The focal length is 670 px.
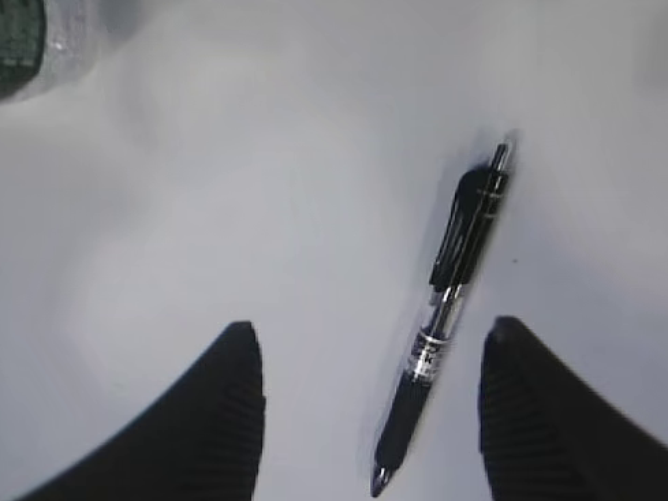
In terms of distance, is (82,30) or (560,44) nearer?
(560,44)

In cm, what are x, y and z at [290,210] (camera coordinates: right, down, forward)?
(-1.7, -1.5, 25.7)

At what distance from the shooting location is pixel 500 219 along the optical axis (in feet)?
0.784

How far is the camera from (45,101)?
26.8 centimetres

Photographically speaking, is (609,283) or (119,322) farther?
(119,322)

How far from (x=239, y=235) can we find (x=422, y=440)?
10.8 centimetres

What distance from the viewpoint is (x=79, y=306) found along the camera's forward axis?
0.290 m

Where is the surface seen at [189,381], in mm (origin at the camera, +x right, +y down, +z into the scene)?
(-20, 18, 97)

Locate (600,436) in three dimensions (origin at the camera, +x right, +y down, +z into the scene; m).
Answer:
(0.032, 0.022, 0.080)

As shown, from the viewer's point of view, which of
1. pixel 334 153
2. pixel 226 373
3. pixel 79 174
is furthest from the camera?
pixel 79 174

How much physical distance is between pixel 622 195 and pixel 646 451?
0.553 feet

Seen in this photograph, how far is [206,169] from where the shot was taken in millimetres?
260

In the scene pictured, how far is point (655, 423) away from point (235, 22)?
0.213m

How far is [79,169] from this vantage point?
0.273m

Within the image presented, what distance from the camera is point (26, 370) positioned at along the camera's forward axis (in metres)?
0.306

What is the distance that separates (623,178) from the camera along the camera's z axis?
226 millimetres

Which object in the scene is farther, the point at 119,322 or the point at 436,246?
the point at 119,322

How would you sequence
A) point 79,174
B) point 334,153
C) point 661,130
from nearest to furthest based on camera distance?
point 661,130, point 334,153, point 79,174

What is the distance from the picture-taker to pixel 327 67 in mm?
239

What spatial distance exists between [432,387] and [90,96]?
0.174 m

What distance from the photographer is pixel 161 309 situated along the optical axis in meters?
0.281

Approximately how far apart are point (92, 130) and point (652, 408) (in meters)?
0.237

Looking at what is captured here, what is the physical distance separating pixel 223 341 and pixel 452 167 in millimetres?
148
